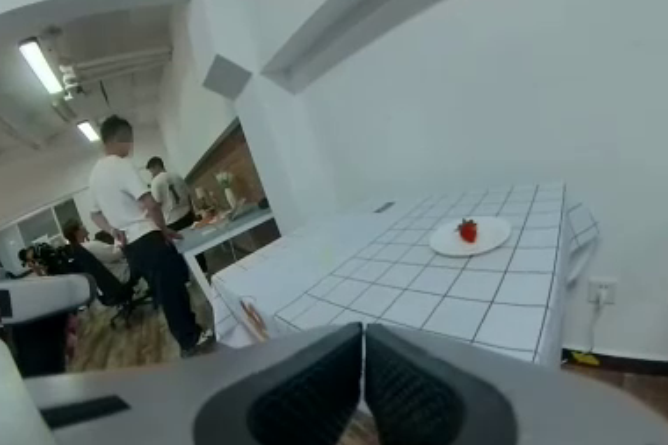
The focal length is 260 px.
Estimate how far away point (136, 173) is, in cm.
130.3
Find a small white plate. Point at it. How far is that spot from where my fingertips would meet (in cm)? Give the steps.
Where the fingertips would meet: pixel (349, 314), depth ~ 10.7 cm
Small white plate: pixel (494, 231), depth ~ 45.7 cm
Forward = object depth - fingertip depth = 45.7 - 10.7 = 35.0 cm
Right of the fingertips ~ 24.4 cm
Down from the fingertips ~ 2.4 cm
Total distance = sqrt(forward**2 + right**2 + down**2) = sqrt(35.0**2 + 24.4**2 + 2.4**2) = 42.7 cm
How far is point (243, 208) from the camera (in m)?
1.85
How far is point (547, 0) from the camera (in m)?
0.48
